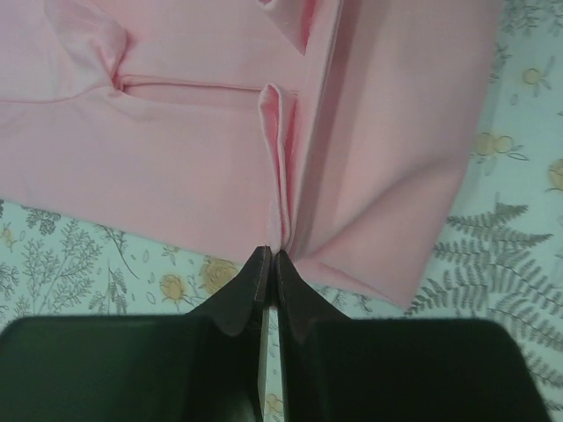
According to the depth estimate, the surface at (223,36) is 23.3 centimetres from the camera.
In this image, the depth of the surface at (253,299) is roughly 9.0 centimetres.
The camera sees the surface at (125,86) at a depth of 25.8 centimetres.
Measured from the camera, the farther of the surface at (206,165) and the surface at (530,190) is the surface at (206,165).
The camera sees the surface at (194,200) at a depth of 23.9 centimetres.
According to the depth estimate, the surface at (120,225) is 26.0 centimetres from the camera.
